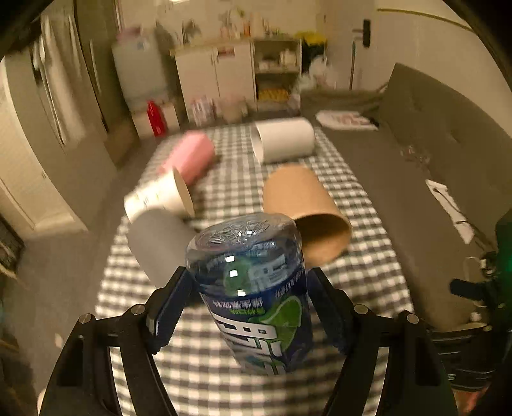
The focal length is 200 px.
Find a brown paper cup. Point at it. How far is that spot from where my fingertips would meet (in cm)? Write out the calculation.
Where the fingertips would meet: at (248, 270), depth ~ 13.1 cm
Brown paper cup: at (307, 211), depth ~ 14.8 cm
Forward = object depth - fingertip depth = 14.8 - 13.1 = 1.7 cm
Right of the fingertips ~ 4.6 cm
Down from the fingertips ~ -4.1 cm
Distance = sqrt(forward**2 + right**2 + down**2) = sqrt(1.7**2 + 4.6**2 + (-4.1)**2) = 6.4 cm
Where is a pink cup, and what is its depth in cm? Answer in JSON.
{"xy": [192, 157], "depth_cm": 28.9}
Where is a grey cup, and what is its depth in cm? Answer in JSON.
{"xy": [160, 243], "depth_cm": 16.2}
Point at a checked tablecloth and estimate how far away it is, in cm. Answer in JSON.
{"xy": [362, 256], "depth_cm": 20.5}
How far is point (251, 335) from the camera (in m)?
0.09
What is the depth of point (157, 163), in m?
0.37
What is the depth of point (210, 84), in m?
1.50
